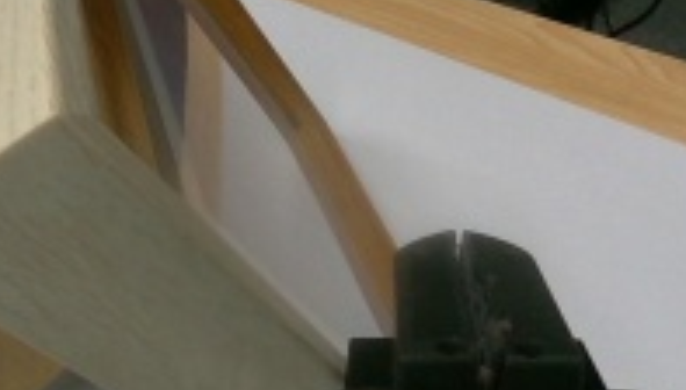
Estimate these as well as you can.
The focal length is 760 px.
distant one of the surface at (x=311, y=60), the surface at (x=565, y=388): surface at (x=311, y=60)
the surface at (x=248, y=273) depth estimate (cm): 6.8
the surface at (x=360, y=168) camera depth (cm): 36.0
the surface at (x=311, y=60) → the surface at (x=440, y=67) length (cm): 7.4
